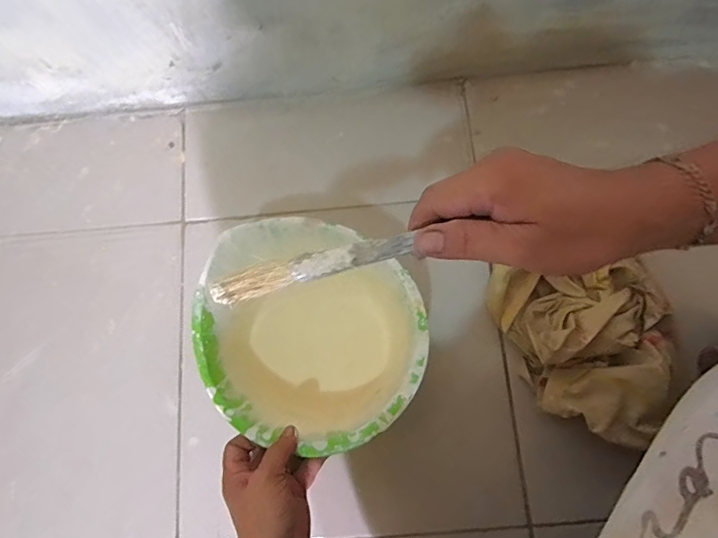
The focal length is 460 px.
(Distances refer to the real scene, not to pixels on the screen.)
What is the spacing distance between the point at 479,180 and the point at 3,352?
64.5 centimetres

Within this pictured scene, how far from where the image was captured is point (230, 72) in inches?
24.80

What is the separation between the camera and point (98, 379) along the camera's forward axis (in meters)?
0.587

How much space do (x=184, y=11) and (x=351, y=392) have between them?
1.549 ft

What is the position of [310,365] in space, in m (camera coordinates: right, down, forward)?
(-0.057, 0.115, 0.550)

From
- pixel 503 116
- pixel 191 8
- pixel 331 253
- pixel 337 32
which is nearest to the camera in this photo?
pixel 331 253

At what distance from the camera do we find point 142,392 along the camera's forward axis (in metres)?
0.583

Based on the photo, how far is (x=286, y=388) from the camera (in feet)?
1.768

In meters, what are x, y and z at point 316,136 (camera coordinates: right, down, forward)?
(-0.061, -0.190, 0.664)

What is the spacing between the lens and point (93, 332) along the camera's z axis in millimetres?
598

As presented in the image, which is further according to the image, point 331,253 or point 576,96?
point 576,96

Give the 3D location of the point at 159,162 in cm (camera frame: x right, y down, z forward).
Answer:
(-28.3, -15.2, 65.8)

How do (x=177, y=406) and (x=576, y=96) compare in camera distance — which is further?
(x=576, y=96)

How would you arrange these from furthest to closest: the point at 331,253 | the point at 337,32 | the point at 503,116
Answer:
the point at 503,116, the point at 337,32, the point at 331,253

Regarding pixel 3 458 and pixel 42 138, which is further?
pixel 42 138

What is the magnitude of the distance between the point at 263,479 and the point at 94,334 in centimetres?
34.2

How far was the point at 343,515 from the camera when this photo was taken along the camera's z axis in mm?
537

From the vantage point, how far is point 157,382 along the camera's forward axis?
586 mm

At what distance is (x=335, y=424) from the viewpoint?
0.504 metres

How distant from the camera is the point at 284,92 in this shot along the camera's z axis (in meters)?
0.667

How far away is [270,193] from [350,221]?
12.6 centimetres

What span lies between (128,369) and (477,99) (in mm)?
598

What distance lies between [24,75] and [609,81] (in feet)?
2.610
